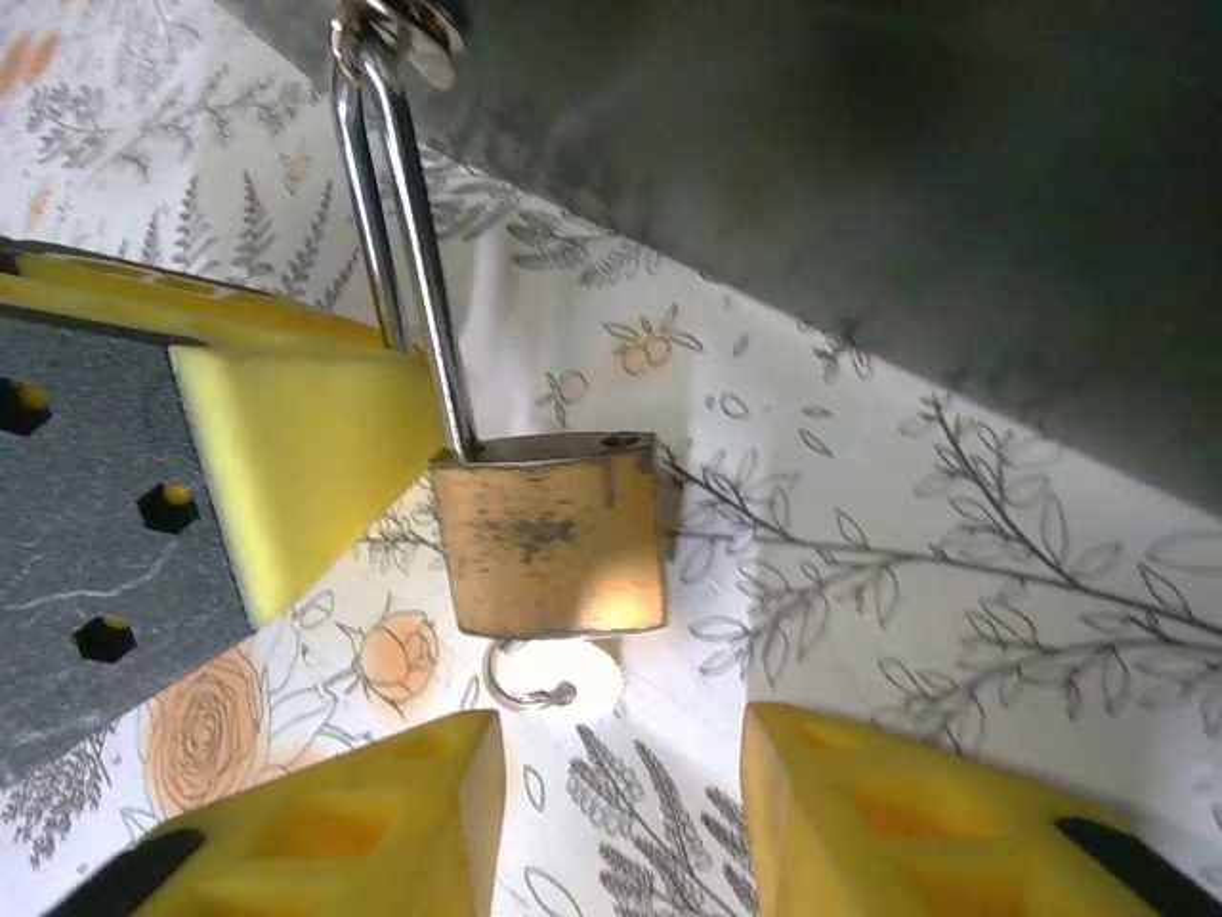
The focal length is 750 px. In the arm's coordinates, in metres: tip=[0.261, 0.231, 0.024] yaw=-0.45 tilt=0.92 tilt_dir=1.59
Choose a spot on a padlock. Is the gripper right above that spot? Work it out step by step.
Padlock: pixel (552, 556)
Where the gripper would land: (672, 740)
Gap right in the picture: about -0.006 m
Gap up in the picture: about 0.023 m
Picture right, in the arm's axes = (cos(yaw), sin(yaw)) = (cos(-0.45), sin(-0.45)) = (0.900, -0.435)
Picture up, in the arm's axes = (-sin(yaw), cos(yaw)) = (0.435, 0.900)
Move = gap right * picture right + gap up * picture up = -0.006 * (0.900, -0.435) + 0.023 * (0.435, 0.900) = (0.005, 0.023) m
Target = tip + move = (0.261, 0.231) + (0.005, 0.023) = (0.266, 0.254) m
Distance to move = sqrt(0.005^2 + 0.023^2) = 0.024 m
Lined up (within 0.02 m)? 0.024 >= 0.02, so no
